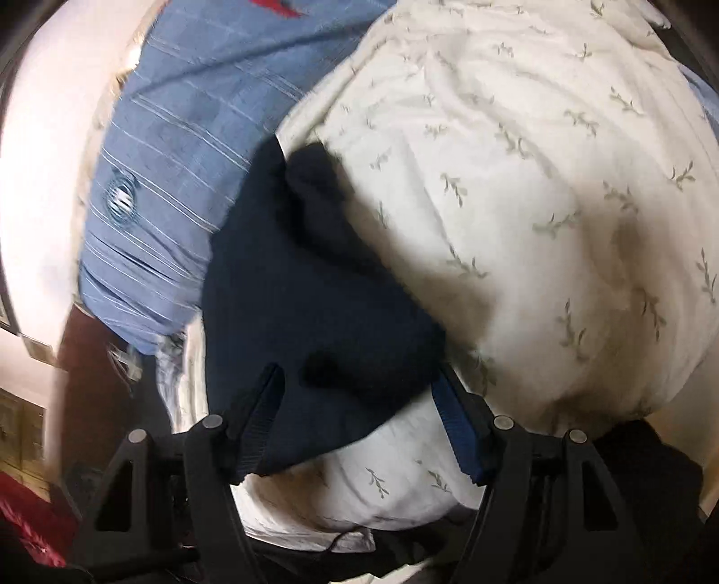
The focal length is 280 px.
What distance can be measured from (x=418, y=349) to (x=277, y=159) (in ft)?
0.715

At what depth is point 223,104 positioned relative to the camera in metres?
0.369

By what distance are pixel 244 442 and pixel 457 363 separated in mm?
107

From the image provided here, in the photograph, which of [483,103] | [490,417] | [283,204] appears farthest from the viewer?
[283,204]

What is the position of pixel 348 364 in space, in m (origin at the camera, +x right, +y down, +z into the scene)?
(-0.004, 0.033, 0.134)

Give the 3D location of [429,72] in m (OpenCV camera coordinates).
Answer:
(0.063, -0.194, 0.174)

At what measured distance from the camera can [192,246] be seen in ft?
1.761

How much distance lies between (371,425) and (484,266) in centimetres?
10.3

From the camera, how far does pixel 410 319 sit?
122 mm

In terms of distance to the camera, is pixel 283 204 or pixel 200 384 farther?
pixel 200 384

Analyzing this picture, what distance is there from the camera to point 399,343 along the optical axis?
0.396 ft

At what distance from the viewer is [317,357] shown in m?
0.145

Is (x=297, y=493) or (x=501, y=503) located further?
(x=297, y=493)

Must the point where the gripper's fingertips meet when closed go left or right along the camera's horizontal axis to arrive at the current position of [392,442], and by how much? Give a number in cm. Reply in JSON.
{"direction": "right", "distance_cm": 2.1}

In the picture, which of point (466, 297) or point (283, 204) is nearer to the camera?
point (466, 297)

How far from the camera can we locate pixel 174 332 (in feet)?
2.218

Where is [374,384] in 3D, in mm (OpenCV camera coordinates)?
(9, 42, 127)

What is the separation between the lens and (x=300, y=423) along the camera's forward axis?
0.495 feet

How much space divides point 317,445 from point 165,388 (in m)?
0.687

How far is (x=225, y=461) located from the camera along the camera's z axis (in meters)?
0.063

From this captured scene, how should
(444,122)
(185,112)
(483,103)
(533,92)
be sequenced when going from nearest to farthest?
(533,92) < (483,103) < (444,122) < (185,112)

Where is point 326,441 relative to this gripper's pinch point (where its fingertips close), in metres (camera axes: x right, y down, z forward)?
(-0.019, 0.048, 0.015)

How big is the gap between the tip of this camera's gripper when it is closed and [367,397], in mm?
14

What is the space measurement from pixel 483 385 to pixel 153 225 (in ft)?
2.232

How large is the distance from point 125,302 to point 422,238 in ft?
2.784

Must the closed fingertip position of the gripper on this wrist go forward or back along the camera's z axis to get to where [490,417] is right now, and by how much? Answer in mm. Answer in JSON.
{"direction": "back", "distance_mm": 52}

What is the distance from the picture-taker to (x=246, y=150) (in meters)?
0.428
